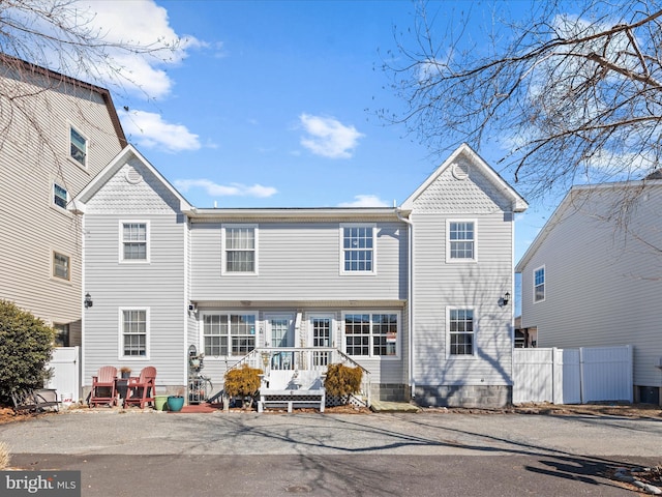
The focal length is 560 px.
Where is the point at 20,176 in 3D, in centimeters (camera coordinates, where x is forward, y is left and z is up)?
(1762, 972, 225)

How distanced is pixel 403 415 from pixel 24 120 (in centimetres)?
1105

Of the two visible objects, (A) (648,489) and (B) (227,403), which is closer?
(A) (648,489)

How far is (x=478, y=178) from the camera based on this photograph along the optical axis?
678 inches

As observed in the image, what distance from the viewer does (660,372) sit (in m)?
16.7

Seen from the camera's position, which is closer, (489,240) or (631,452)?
(631,452)

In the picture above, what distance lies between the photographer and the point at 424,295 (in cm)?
1695

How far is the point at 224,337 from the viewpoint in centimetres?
1761

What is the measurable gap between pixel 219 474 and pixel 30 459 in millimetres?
3402

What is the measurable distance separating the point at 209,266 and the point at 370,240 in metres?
5.04

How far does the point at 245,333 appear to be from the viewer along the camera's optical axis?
693 inches

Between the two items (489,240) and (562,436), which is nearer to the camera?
(562,436)

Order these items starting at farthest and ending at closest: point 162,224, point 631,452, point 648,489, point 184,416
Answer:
point 162,224, point 184,416, point 631,452, point 648,489

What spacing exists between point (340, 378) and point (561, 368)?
23.8ft

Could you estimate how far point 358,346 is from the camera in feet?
58.0

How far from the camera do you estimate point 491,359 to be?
16.8 meters

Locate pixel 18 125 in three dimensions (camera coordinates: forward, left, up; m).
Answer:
(10.40, 5.77, 2.26)

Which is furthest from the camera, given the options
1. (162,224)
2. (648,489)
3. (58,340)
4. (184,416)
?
(58,340)

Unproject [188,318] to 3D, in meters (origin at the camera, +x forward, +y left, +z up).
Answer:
(16.97, 4.28, -2.10)

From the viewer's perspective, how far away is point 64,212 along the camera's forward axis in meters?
20.2

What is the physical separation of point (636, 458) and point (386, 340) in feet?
28.1

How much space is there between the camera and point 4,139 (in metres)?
6.73

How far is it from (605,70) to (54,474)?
950 centimetres
